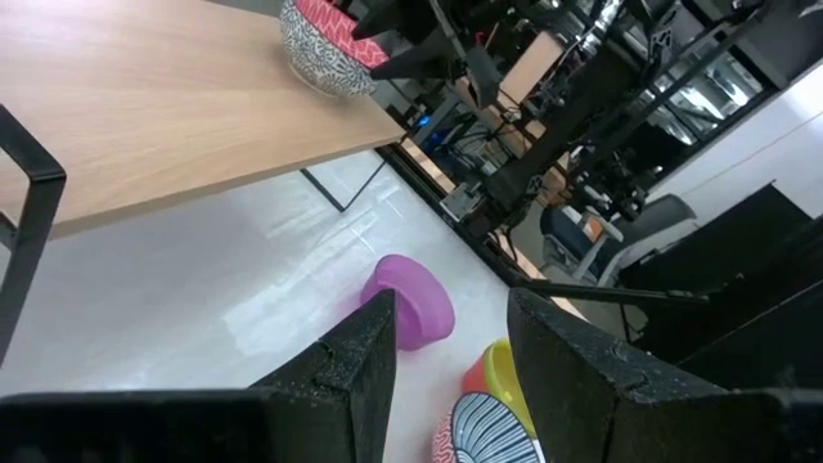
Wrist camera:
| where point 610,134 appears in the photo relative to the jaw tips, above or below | above |
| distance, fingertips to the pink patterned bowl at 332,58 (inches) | 13.6 |
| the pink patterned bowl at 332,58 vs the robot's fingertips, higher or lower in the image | higher |
